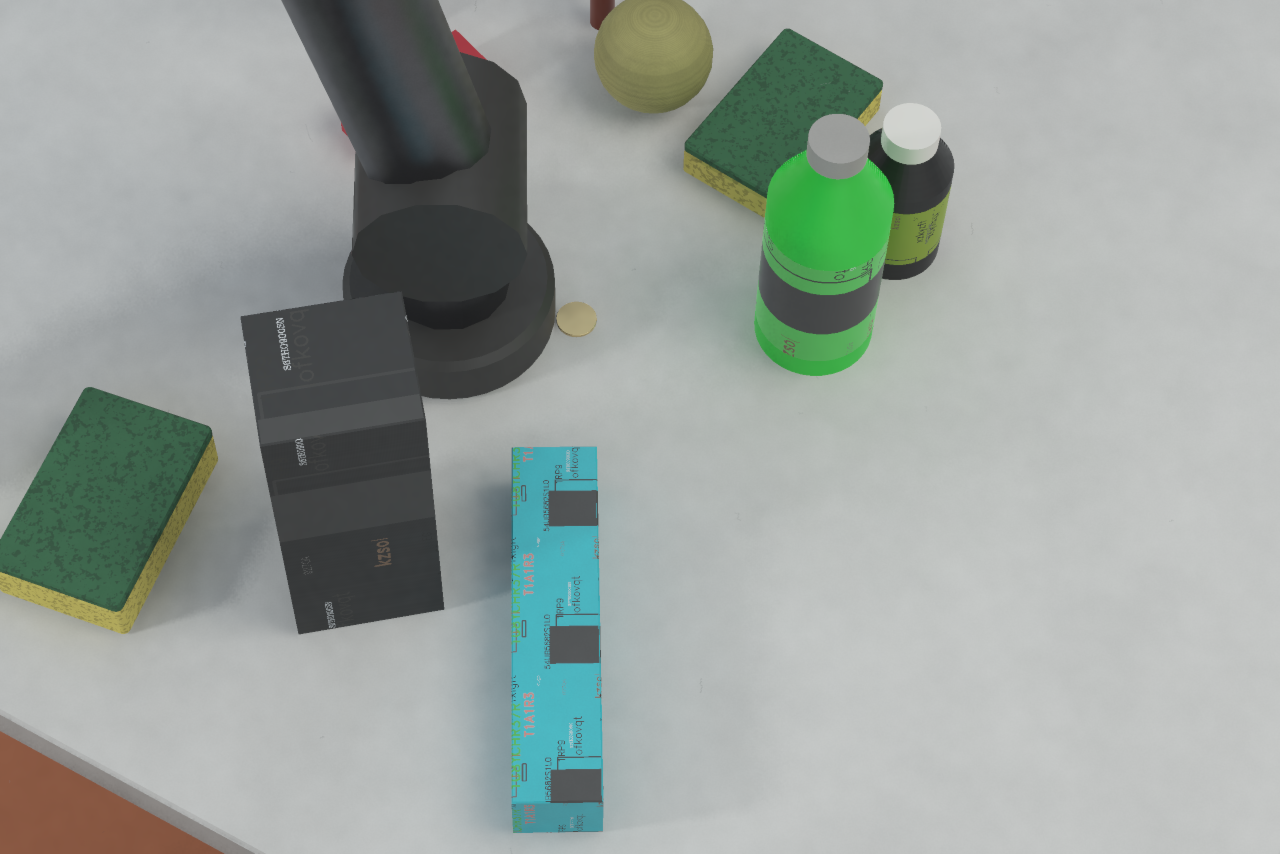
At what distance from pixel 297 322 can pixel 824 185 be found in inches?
10.75

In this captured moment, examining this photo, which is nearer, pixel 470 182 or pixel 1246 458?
pixel 470 182

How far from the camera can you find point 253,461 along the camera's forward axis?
1394 mm

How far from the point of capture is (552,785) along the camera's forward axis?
1.264 metres

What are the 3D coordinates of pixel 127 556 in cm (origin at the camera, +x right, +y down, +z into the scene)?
(-25.5, 6.4, 132.9)

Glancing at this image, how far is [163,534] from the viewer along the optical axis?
1.344 metres

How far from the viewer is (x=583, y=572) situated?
4.338 ft

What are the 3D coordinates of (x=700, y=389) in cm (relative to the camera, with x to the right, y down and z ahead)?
(3.2, -2.0, 142.2)

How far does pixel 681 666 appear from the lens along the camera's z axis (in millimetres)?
1339

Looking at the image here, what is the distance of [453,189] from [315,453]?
0.162 m

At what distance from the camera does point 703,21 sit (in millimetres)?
1487

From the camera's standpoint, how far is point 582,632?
130.5cm

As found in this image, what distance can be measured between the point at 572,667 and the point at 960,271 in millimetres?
335

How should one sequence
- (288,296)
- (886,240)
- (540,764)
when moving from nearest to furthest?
(540,764) < (886,240) < (288,296)

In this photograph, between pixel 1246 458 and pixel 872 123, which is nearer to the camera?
pixel 1246 458

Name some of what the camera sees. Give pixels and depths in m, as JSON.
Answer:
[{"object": "box", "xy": [556, 642], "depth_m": 1.302}, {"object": "bottle", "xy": [913, 186], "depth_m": 1.393}]

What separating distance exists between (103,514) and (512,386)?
0.742ft

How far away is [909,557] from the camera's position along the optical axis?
1.373m
